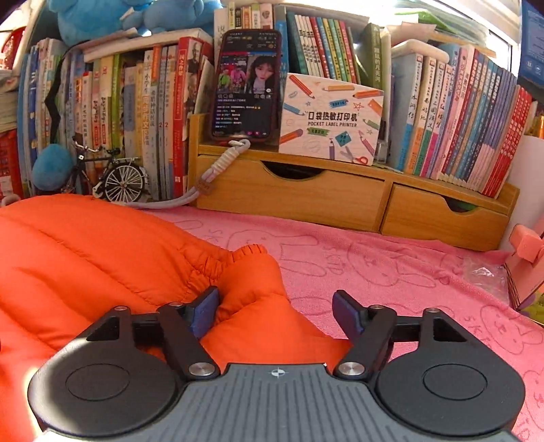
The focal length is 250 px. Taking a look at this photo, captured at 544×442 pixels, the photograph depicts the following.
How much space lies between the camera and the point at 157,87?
0.906ft

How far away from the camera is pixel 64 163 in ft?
0.914

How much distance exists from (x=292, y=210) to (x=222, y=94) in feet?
0.554

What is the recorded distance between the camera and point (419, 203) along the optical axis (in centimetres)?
29.0

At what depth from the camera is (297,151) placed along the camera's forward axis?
27.7 cm

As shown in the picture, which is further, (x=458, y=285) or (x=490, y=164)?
(x=490, y=164)

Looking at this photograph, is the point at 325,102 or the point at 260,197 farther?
the point at 260,197

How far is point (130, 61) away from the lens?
26.2 cm

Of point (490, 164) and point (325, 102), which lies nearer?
point (325, 102)

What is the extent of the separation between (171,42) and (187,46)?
1.74 inches

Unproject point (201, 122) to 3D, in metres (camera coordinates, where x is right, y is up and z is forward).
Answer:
(-0.093, 0.136, 0.278)

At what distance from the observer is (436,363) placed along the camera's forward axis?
0.052m

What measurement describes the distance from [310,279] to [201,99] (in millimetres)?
248

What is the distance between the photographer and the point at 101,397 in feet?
0.125

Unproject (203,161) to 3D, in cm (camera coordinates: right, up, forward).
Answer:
(-8.8, 8.6, 28.4)

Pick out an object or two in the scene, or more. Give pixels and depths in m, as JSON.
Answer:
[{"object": "pink-covered worktop", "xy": [391, 269], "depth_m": 0.259}]

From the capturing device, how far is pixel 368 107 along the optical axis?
0.251m

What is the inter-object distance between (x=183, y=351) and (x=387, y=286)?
0.216 metres
